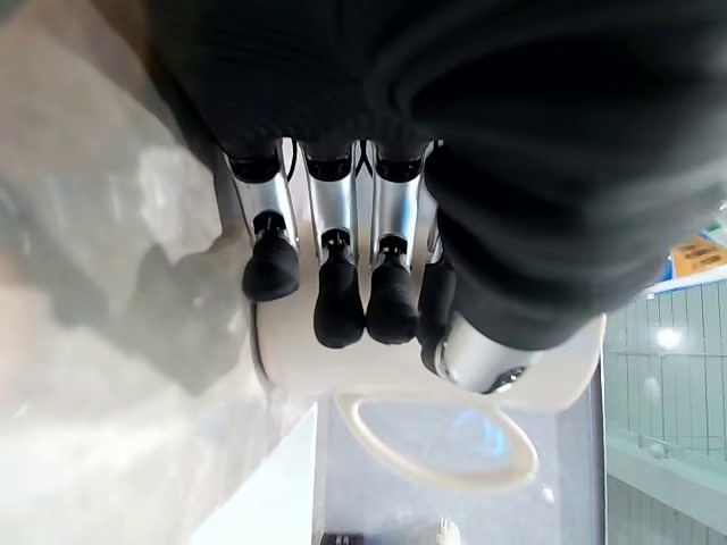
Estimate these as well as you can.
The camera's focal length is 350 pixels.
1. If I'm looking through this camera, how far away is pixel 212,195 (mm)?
120 millimeters
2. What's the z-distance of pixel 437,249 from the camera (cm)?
14.6 centimeters
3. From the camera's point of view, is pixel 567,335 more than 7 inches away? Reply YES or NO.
NO
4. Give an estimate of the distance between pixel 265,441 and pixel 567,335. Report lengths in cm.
16.6 centimeters
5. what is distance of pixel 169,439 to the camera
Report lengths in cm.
10.9 centimeters
